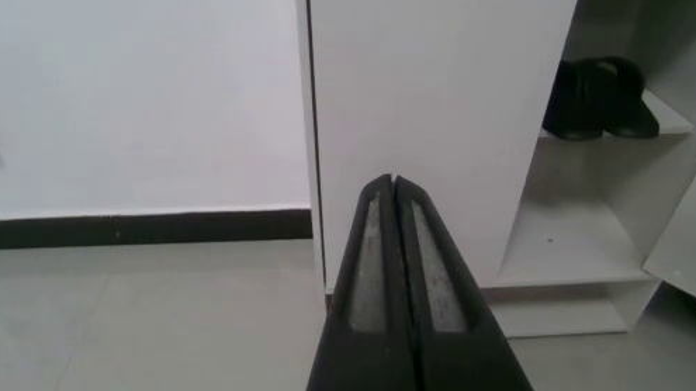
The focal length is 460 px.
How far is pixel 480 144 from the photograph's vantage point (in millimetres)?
440

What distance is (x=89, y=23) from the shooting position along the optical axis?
1.910 feet

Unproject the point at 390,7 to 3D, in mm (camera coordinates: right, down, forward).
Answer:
(33, -146, 359)

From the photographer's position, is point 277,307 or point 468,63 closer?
point 468,63

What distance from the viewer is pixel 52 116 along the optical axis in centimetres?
64.5

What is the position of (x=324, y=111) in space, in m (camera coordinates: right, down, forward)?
(-0.021, -0.073, 0.408)

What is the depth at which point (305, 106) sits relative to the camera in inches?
15.76

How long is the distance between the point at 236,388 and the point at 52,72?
48.3 centimetres

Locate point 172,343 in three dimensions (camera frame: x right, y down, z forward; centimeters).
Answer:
(-24.7, 20.9, 63.9)

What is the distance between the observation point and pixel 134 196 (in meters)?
0.722

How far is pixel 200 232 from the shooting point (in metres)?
0.753

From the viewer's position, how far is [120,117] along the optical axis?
2.136 feet

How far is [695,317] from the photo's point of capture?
682mm

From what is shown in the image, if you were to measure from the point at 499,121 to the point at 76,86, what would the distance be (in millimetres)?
549

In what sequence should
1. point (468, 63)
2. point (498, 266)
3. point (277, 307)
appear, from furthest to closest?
point (277, 307) > point (498, 266) > point (468, 63)

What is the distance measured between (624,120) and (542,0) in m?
0.220

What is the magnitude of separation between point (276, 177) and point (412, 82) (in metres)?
0.370

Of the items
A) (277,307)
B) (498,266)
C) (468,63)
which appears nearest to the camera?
(468,63)

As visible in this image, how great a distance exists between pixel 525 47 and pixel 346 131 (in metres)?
0.168

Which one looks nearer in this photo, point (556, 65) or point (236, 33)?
point (556, 65)

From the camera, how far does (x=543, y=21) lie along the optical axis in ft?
1.222

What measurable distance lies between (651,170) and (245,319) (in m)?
0.589
